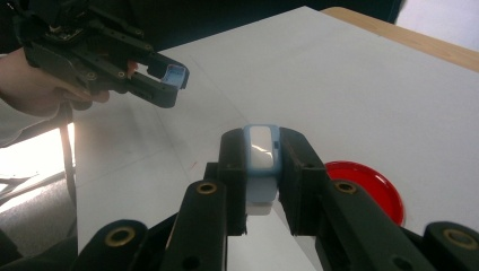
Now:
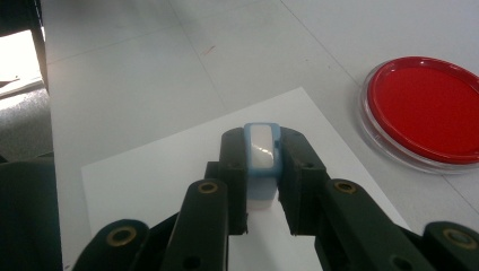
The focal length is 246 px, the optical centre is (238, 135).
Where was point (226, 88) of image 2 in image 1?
hidden
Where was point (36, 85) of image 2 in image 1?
[54, 177]
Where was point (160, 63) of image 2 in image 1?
[158, 179]
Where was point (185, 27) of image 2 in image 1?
[176, 148]
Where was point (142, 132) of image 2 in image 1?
hidden
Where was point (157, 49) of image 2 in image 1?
[155, 167]
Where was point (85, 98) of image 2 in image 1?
[102, 213]
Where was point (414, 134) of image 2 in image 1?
hidden
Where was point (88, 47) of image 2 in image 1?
[106, 171]
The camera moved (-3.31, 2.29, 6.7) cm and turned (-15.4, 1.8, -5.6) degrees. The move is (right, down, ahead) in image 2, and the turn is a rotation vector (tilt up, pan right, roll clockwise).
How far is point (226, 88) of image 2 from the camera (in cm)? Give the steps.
Match in image 1: hidden, so can't triangulate
Depth ≈ 17.1 cm
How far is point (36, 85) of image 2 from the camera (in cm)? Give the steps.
Match in image 1: (54, 177)
Lens distortion: small
Without the rotation = (54, 177) rotated by (15.4, -1.8, 5.6) degrees = (42, 92)
Disparity in y = 92 - 85 = 7 px, too small to triangulate
Depth ≈ 103.9 cm
